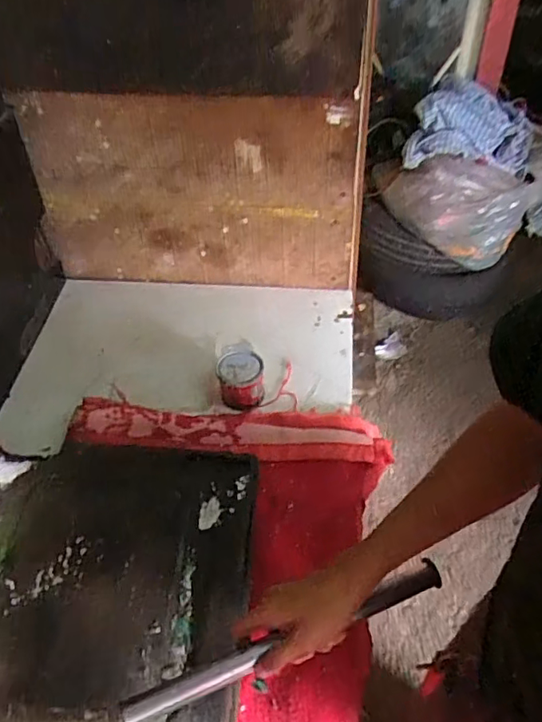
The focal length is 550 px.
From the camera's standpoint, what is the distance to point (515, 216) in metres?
1.555

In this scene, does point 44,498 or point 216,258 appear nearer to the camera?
point 44,498

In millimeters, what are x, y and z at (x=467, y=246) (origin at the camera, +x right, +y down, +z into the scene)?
(559, -327, 1571)

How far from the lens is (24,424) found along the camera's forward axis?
32.64 inches

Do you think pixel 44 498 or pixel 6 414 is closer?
pixel 44 498

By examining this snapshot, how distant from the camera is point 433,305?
184.2 cm

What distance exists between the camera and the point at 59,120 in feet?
2.779

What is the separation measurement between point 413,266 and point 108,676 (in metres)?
1.419

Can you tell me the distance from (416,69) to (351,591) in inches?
69.87

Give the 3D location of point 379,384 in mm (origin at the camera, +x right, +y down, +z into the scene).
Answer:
(337, 75, 1707)

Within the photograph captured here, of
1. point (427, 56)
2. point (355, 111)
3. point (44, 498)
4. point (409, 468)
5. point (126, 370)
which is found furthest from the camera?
point (427, 56)

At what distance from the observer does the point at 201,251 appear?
3.292ft

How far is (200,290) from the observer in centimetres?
104.9

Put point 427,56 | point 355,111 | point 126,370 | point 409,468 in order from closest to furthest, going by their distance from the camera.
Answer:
1. point 355,111
2. point 126,370
3. point 409,468
4. point 427,56

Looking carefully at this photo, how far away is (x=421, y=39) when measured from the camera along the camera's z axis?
1790 millimetres

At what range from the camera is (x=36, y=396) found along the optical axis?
85.5 centimetres

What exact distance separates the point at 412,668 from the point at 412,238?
111.3cm

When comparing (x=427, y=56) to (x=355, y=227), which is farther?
(x=427, y=56)

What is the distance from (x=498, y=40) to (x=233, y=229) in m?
1.392

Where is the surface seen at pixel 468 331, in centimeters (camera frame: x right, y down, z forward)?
(66.6, -9.9, 184.7)

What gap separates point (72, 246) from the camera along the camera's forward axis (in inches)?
40.13

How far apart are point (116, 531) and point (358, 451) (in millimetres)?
345

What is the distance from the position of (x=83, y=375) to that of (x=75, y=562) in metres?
0.351
